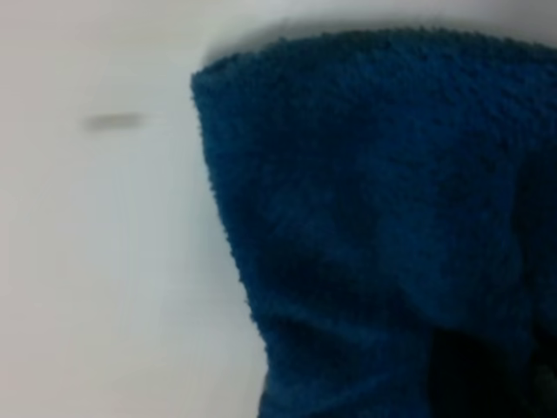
[INFO] the spot at pixel x=358, y=330 z-depth (centimetres): 11.5
[INFO] distance from camera to the spot at pixel x=242, y=260 (centimetres): 11.5
[INFO] the spot at pixel x=162, y=67 observed depth (centimetres): 11.0
[INFO] depth to the spot at pixel x=29, y=177 (centimetres): 12.4
[INFO] farther one between the spot at pixel x=90, y=279 and the spot at pixel x=553, y=80: spot at pixel x=90, y=279
[INFO] direct distance the spot at pixel x=242, y=260–the spot at pixel x=61, y=138 (centimetres): 4.9
[INFO] camera depth of the spot at pixel x=61, y=138 (centimetres): 11.9
